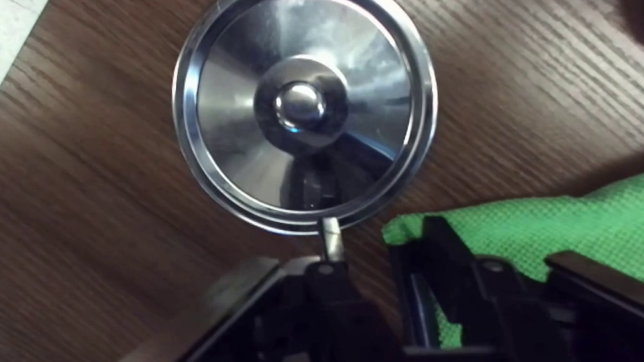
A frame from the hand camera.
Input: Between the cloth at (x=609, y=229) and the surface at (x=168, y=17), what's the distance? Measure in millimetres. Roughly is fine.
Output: 182 millimeters
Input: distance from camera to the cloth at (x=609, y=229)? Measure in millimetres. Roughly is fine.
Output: 165 millimeters
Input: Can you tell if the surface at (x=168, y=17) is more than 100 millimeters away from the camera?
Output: Yes
